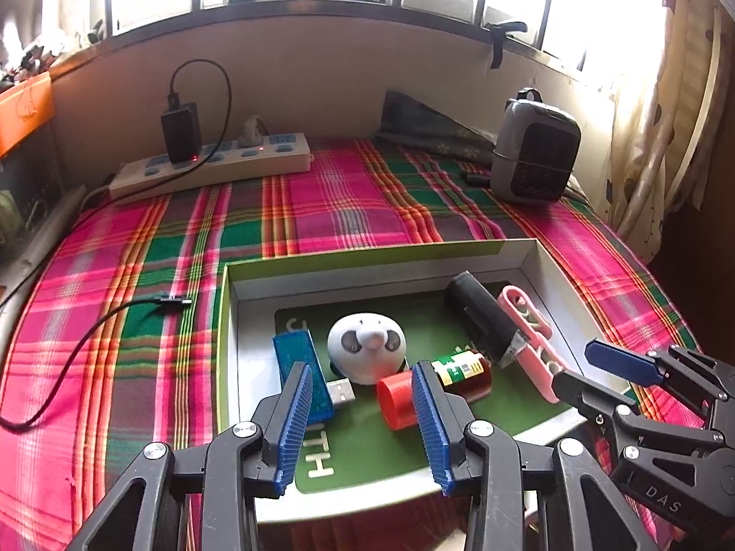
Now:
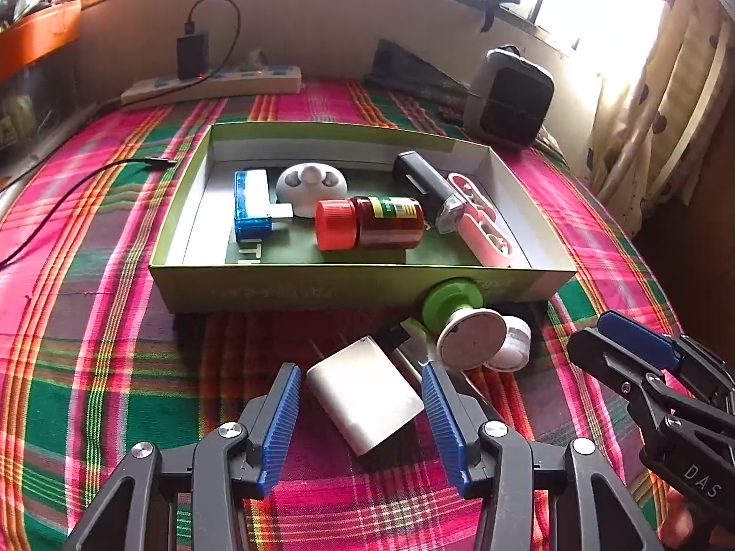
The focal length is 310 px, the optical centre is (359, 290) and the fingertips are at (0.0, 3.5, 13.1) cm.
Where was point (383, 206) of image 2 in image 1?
[449, 372]
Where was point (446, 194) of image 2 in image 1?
[509, 333]
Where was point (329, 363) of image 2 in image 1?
out of view
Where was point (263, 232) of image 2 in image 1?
[325, 417]
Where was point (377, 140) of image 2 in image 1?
[421, 257]
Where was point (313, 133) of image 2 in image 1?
[351, 262]
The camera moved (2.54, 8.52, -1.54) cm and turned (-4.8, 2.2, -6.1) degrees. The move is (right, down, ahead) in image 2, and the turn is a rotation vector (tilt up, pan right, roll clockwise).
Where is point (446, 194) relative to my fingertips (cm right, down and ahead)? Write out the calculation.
Match in image 1: (509, 333)
Lens distortion: too large to triangulate
Estimated depth ≈ 19.4 cm
Right of the camera ≈ 5.8 cm
Down from the camera ≈ -6.4 cm
Offset = (right, down, depth) − fingertips = (5.8, -6.4, 19.4) − (0.0, 3.5, 13.1) = (5.8, -9.9, 6.3) cm
Between the fingers? no
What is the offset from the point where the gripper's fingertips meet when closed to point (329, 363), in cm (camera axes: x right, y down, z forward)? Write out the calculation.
Match in image 1: out of view, so can't triangulate
Estimated depth ≈ 12.0 cm
Right of the camera = (x − centre x) × depth ÷ focal length = (329 − 359) × 12.0 ÷ 310 = -1.2 cm
Down from the camera = (y − centre y) × depth ÷ focal length = (363 − 290) × 12.0 ÷ 310 = 2.8 cm
Offset = (right, down, depth) − fingertips = (-1.2, 2.8, 12.0) − (0.0, 3.5, 13.1) = (-1.2, -0.7, -1.1) cm
Between the fingers? yes
